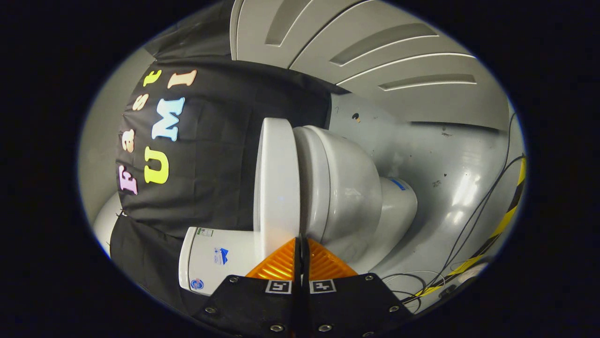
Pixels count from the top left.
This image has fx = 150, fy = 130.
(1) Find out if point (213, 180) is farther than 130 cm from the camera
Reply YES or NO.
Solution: NO
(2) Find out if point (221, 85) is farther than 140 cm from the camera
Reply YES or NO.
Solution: NO
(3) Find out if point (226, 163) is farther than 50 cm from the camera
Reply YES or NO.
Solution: YES
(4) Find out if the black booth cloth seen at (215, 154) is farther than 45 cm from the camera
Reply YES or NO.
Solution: YES
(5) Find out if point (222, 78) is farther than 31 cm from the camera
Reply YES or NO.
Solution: YES
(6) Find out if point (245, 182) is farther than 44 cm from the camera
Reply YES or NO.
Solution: YES
